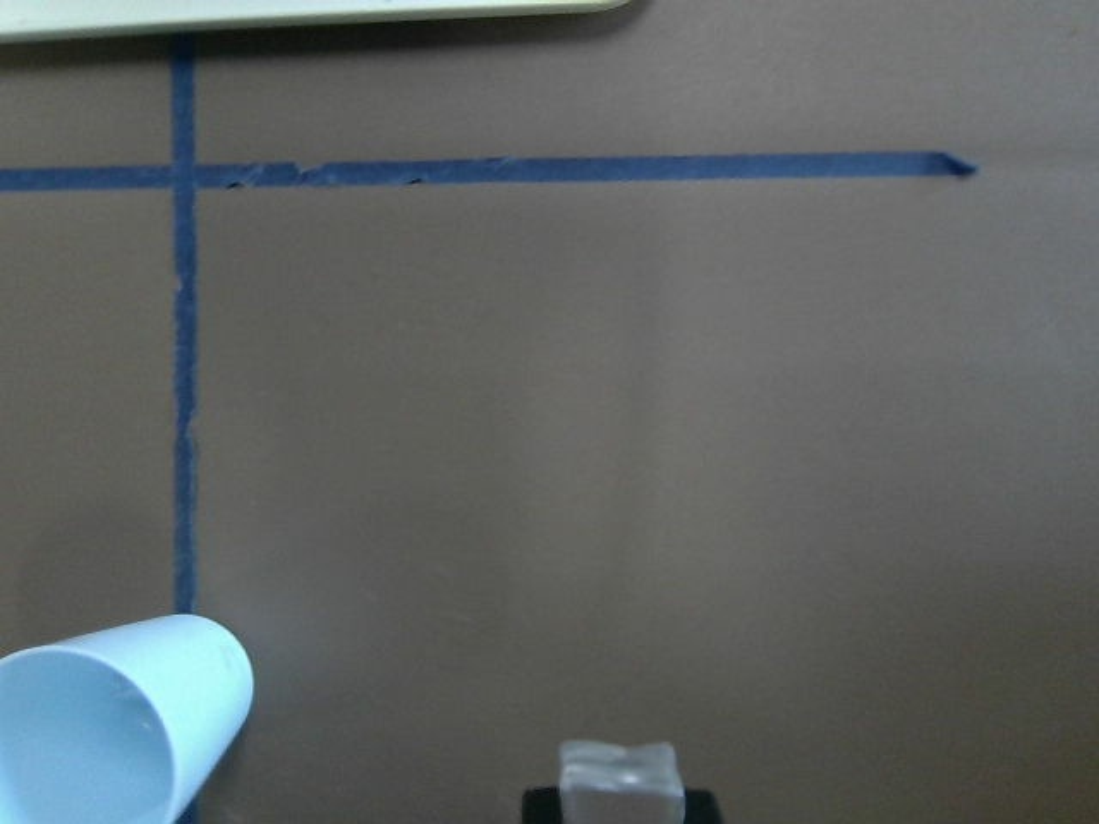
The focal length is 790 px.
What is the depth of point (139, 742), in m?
0.32
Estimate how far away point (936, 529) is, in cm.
31.7
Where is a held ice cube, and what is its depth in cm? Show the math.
Pixel: (619, 781)
Edges: (558, 781), (682, 781)
Apparent size = 682 - 558 = 124 px
Real size ≈ 2.5 cm
Depth = focal length * real size / apparent size = 790 * 2.5 / 124 = 15.9 cm
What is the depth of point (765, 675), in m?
0.32
